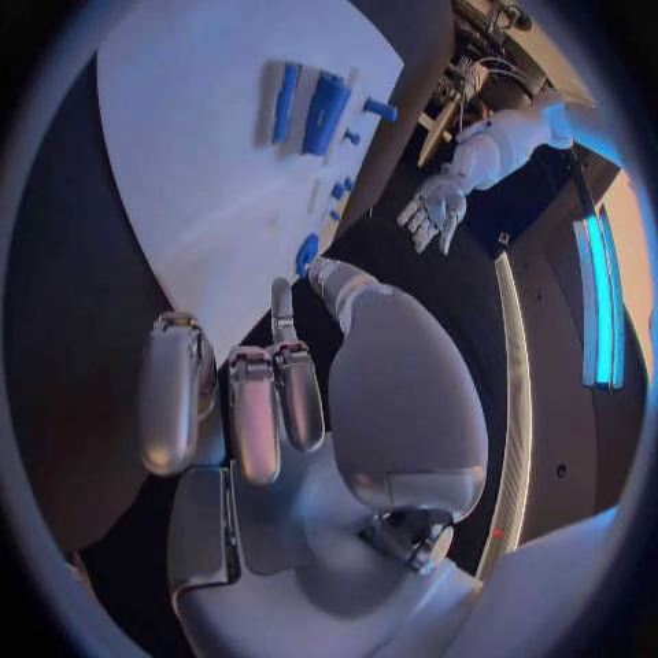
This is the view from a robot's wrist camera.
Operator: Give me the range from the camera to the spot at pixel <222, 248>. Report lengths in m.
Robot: About 0.159 m.
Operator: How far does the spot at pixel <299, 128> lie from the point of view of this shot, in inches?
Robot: About 4.9 in.
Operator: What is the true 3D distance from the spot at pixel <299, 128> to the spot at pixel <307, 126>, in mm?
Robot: About 7 mm.
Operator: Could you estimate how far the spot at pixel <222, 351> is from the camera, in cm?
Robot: About 28.3 cm.
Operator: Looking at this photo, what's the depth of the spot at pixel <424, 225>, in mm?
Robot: About 367 mm.
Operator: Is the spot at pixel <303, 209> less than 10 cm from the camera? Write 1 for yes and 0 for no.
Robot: 0
